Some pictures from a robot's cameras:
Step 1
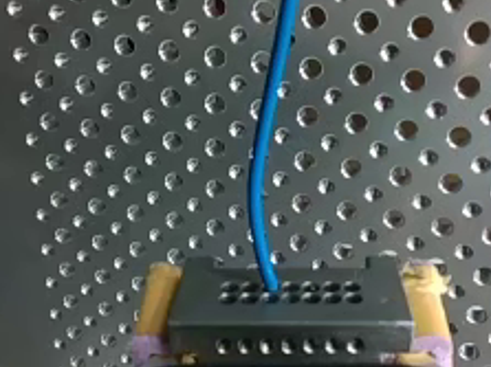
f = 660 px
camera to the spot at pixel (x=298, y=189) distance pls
~28.4 centimetres
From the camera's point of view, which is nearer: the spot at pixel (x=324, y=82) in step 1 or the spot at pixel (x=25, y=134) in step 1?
The spot at pixel (x=324, y=82) in step 1
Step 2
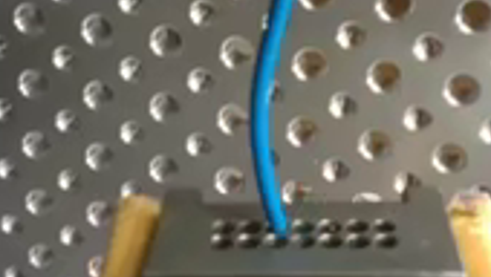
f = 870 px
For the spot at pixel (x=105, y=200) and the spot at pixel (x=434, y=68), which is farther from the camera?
The spot at pixel (x=105, y=200)
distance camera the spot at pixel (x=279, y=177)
~24.6 centimetres
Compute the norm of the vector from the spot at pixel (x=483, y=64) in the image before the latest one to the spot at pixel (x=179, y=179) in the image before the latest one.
~14.1 centimetres
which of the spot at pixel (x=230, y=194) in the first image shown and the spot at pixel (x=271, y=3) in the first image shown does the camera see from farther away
The spot at pixel (x=230, y=194) in the first image shown
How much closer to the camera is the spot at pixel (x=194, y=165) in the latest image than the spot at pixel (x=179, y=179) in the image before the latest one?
5.4 centimetres
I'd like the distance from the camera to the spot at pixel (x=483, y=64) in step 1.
~23.9 centimetres
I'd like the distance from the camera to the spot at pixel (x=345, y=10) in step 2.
~21.9 centimetres
